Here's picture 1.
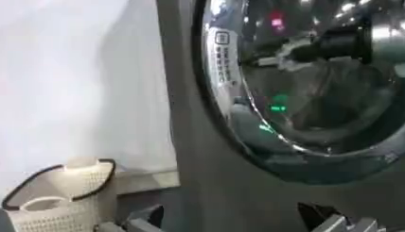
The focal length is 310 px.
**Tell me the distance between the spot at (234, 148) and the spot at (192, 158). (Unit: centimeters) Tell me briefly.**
About 8.3 cm.

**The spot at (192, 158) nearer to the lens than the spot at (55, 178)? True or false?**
true

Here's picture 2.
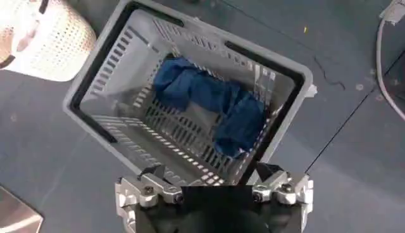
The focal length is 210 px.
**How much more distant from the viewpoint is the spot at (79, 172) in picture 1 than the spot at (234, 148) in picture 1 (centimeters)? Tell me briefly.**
44.1 cm.

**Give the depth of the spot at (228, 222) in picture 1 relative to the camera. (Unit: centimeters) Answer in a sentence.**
I'd estimate 61.8 cm.

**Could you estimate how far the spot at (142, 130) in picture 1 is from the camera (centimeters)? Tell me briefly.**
About 127.3 cm.

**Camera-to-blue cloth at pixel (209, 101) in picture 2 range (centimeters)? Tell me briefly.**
Looks like 54.9 cm.

